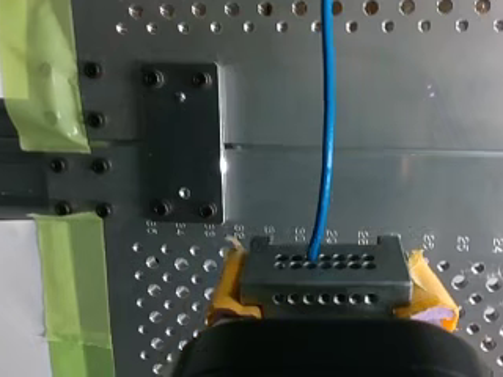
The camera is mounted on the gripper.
the black bracket how wide
Round it. Tell me briefly.
Answer:
The width across the black bracket works out to 5 centimeters.
Figure out the length of the black bracket. Round it. Tell me briefly.
Answer:
From one end to the other, the black bracket is roughly 10 centimeters.
